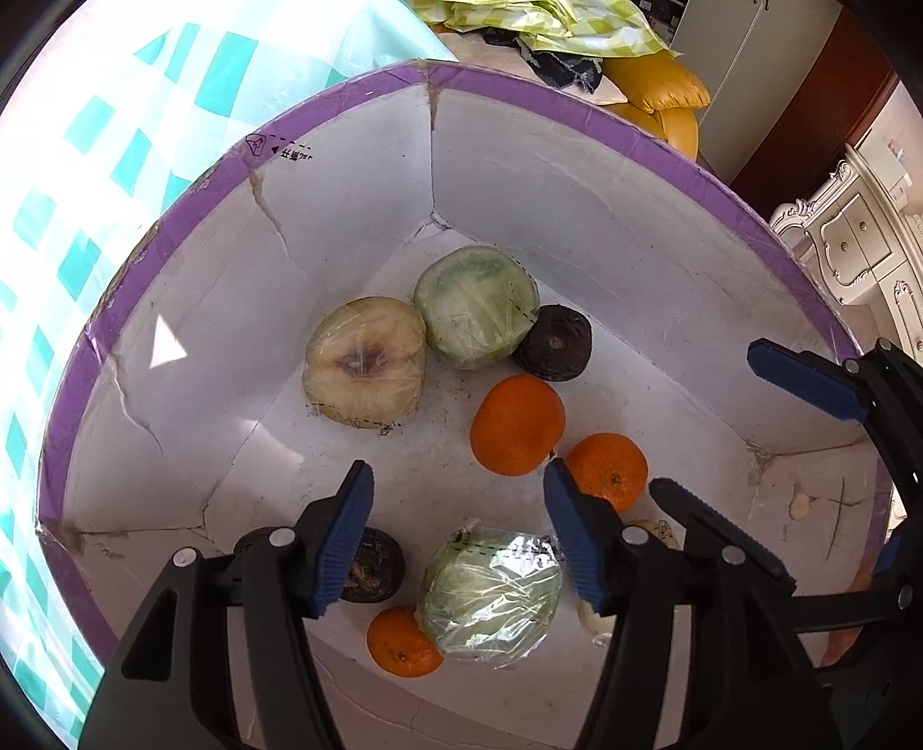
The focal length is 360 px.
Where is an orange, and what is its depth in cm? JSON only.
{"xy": [517, 426], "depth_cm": 15.4}
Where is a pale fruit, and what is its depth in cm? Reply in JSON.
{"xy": [367, 352], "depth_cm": 15.4}
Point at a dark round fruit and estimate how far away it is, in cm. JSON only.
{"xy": [376, 571], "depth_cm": 13.4}
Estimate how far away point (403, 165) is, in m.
0.151
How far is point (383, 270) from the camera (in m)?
0.198
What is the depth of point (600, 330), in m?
0.197
